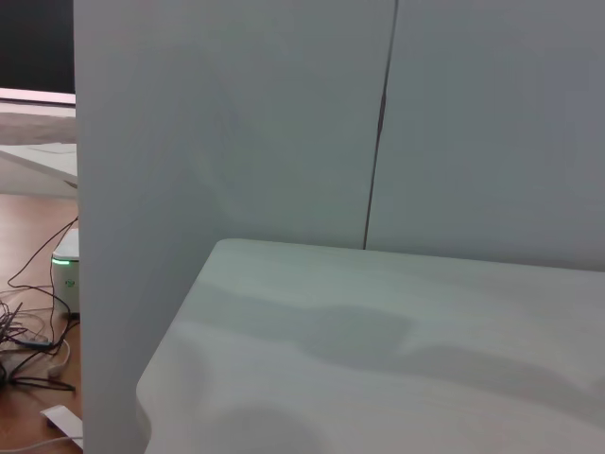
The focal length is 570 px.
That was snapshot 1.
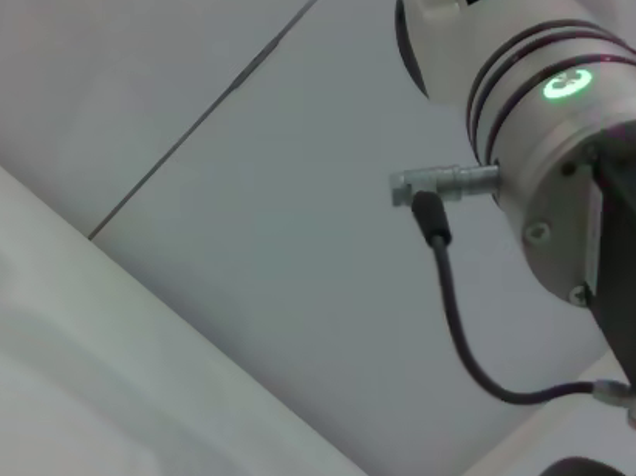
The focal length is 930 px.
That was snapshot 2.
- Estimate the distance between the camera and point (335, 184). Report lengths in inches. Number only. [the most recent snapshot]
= 27.0
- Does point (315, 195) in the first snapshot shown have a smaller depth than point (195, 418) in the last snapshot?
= No.
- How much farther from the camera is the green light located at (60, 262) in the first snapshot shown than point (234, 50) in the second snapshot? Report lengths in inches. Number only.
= 52.5
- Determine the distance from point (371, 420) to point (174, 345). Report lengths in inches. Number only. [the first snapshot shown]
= 6.7
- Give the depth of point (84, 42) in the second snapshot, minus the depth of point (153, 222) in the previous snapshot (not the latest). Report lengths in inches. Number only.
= -4.4
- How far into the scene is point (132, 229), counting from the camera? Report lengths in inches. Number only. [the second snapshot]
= 26.7
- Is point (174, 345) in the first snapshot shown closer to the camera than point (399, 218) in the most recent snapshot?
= Yes.
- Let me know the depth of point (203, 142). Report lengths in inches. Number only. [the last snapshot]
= 26.1
